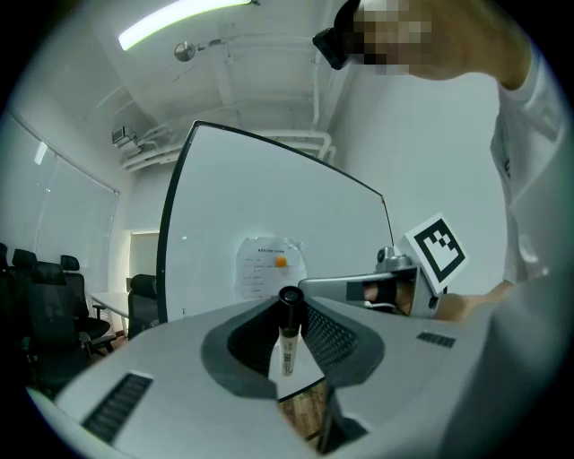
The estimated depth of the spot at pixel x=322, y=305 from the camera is 8.7 centimeters.
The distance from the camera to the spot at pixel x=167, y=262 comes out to 22.8 centimeters.
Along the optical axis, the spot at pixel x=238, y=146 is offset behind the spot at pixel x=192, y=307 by 14.3 centimeters.
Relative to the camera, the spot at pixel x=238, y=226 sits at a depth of 32.7 centimeters.
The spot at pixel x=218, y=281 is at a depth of 27.5 centimeters.
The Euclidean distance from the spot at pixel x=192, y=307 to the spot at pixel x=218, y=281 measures 8.3 centimeters.
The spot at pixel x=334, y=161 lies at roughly 199.1 centimeters from the camera.
